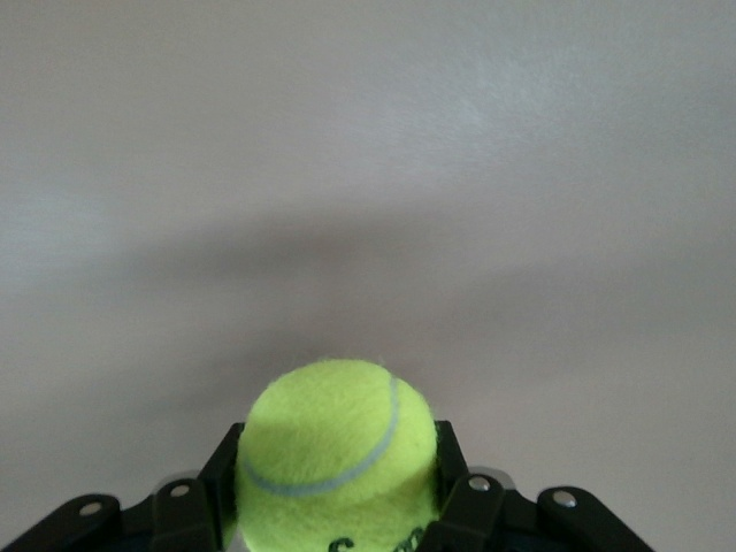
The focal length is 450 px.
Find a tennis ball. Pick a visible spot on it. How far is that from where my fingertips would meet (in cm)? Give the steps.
Where the fingertips would meet: pixel (341, 439), depth ≈ 16.4 cm
Tennis ball: pixel (338, 443), depth ≈ 11.6 cm
Ahead = object depth − fingertip depth = 11.6 − 16.4 = -4.8 cm
Right of the fingertips ≈ 0.2 cm
Down from the fingertips ≈ -1.7 cm
Total distance = √(ahead² + right² + down²) = √((-4.8)² + 0.2² + (-1.7)²) = 5.1 cm
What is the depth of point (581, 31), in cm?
21.3
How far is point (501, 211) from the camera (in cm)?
23.3
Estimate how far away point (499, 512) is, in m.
0.102
